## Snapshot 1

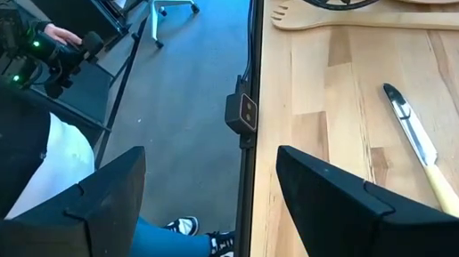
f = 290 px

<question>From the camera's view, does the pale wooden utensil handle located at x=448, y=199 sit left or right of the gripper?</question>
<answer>right</answer>
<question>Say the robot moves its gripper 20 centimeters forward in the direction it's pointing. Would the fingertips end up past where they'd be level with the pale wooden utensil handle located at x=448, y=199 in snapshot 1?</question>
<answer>yes</answer>
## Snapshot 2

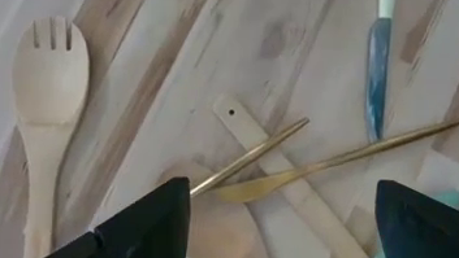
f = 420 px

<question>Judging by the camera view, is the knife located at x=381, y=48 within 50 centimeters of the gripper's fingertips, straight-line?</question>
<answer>yes</answer>
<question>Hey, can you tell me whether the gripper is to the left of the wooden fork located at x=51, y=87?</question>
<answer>no</answer>
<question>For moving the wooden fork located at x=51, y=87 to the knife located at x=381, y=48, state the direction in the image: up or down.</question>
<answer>up</answer>
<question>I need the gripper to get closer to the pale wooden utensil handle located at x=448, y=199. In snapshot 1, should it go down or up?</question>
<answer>down</answer>
